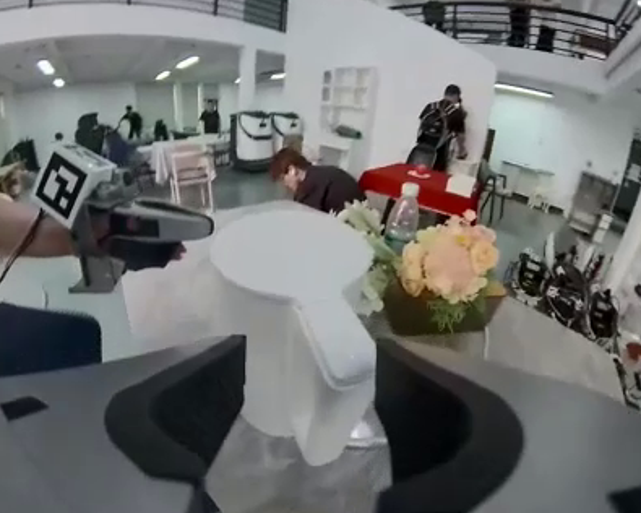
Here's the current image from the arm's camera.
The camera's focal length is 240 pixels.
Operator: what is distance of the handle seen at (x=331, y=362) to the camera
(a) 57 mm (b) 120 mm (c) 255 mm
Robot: b
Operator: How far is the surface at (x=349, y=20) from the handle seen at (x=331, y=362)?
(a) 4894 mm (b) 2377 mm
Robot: a
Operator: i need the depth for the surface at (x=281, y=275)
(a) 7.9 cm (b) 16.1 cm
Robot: b
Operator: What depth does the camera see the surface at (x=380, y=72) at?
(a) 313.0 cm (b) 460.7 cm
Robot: a
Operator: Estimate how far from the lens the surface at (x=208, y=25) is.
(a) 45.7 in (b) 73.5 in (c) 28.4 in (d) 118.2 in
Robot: d
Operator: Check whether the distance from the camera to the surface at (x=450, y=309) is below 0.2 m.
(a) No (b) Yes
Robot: a
